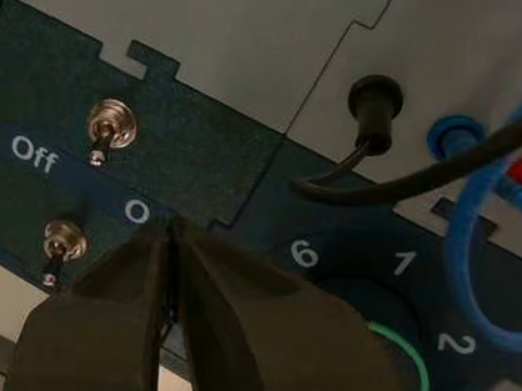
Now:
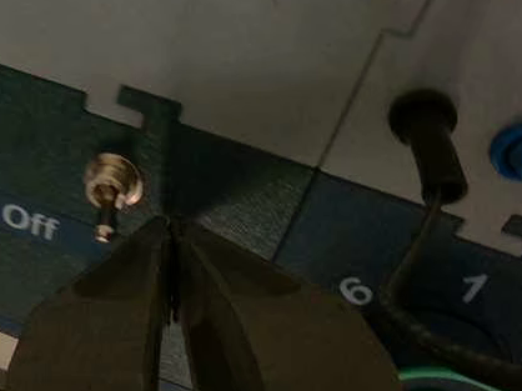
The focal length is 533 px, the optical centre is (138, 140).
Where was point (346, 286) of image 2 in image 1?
[296, 249]
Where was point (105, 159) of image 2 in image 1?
[108, 103]
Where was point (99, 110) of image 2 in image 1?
[110, 59]
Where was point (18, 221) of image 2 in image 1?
[23, 152]
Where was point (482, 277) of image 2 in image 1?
[412, 254]
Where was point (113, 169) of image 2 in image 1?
[113, 112]
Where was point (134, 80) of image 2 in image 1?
[144, 37]
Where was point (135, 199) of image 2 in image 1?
[128, 141]
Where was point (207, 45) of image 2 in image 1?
[208, 15]
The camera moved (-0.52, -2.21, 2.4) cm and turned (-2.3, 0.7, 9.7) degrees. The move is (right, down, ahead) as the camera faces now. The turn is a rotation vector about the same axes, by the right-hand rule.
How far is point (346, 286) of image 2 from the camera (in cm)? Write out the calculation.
Match in image 1: (296, 249)
Lens distortion: small
Corrected for the turn = (296, 249) rotated by (2.3, -0.7, -9.7) degrees = (302, 199)
Parallax in y = 199 - 286 = -87 px
Pixels from centre = 199 - 140 = 59 px
Depth = (focal length * move down - pixels from centre * move ahead) / parallax = (533 * (-2.21) - 59 * 2.4) / (-87) = (-1177.93 - 141.6) / (-87) = -1319.53 / (-87) = 15.2 cm
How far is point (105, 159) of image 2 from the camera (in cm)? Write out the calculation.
Match in image 1: (108, 103)
Lens distortion: small
Corrected for the turn = (108, 103) rotated by (2.3, -0.7, -9.7) degrees = (94, 88)
Parallax in y = 88 - 159 = -71 px
Pixels from centre = 88 - 140 = -52 px
Depth = (focal length * move down - pixels from centre * move ahead) / parallax = (533 * (-2.21) - (-52) * 2.4) / (-71) = (-1177.93 - (-124.8)) / (-71) = -1053.13 / (-71) = 14.8 cm
